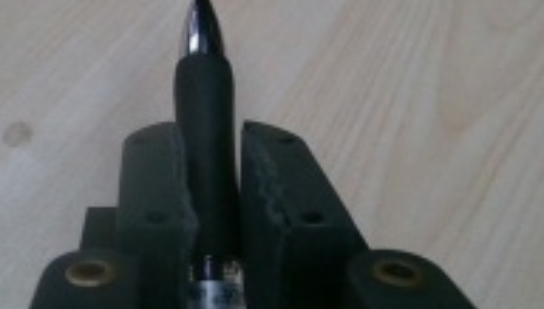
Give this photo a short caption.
Pen between dark gripper jaws

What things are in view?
A black pen, dark gripper jaws and a light wood surface are in view.

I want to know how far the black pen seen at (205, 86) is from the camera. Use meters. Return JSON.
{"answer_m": 0.116}

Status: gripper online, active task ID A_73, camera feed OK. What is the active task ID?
A_73

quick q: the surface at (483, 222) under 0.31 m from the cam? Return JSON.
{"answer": true}

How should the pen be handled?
Grip it gently by the soft barrel.

